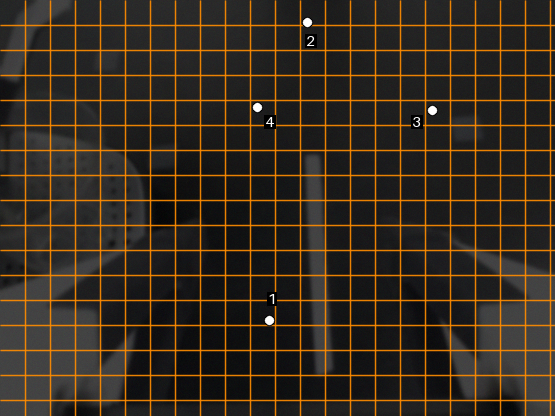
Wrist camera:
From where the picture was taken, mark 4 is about thirty-nine centimetres away.
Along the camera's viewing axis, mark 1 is thirty-three centimetres out.
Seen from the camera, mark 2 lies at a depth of forty-two centimetres.
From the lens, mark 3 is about thirty-eight centimetres away.
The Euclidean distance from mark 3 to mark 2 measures twelve centimetres.
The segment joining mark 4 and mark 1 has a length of fifteen centimetres.
